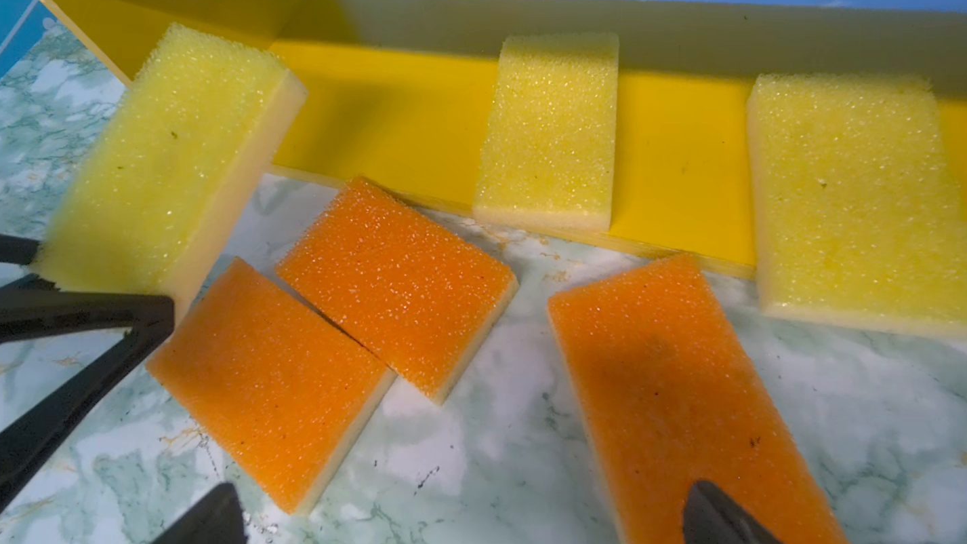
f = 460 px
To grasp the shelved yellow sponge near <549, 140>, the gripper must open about 66 mm.
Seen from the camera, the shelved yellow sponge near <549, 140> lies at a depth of 241 mm.
